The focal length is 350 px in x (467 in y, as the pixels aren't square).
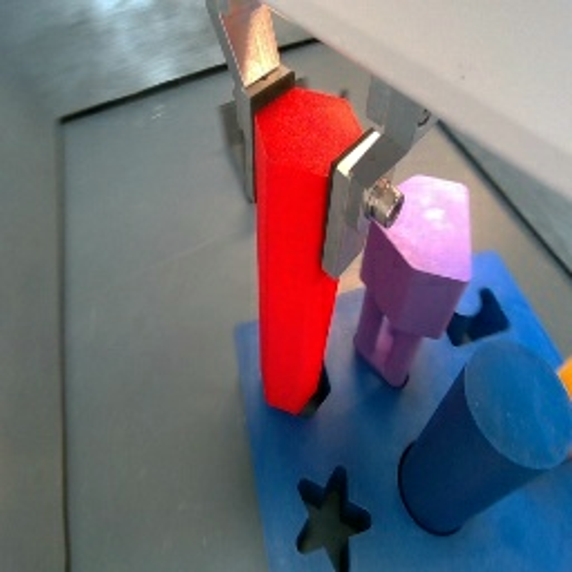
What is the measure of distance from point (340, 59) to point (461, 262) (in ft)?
1.514

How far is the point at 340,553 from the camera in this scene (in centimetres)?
24.1

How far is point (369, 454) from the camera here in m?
0.226

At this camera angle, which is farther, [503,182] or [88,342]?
[503,182]

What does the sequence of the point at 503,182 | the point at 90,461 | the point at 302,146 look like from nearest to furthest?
1. the point at 302,146
2. the point at 90,461
3. the point at 503,182

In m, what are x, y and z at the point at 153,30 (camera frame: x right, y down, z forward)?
(-0.183, -0.282, 0.504)

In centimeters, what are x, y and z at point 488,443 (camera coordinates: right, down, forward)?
(7.8, 4.4, 13.0)

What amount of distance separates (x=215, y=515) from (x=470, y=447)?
0.620 feet

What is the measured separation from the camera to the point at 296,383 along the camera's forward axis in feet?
0.697

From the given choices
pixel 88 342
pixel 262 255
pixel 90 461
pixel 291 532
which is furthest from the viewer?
pixel 88 342

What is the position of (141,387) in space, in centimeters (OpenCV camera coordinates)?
(-12.1, 6.5, 30.6)

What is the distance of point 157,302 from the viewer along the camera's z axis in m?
0.347

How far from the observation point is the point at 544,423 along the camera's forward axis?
0.131 m

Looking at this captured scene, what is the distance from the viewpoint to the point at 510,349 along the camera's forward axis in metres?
0.145

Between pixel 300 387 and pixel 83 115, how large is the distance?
1.555ft

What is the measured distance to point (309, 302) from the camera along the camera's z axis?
0.171m

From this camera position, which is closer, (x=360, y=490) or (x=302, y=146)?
(x=302, y=146)

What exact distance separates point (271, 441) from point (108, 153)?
38.1cm

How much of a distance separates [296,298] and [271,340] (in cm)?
3.4

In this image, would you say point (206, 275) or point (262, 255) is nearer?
point (262, 255)

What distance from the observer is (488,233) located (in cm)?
37.4

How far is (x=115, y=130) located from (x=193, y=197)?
0.166 m

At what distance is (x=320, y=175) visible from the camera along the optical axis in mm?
124
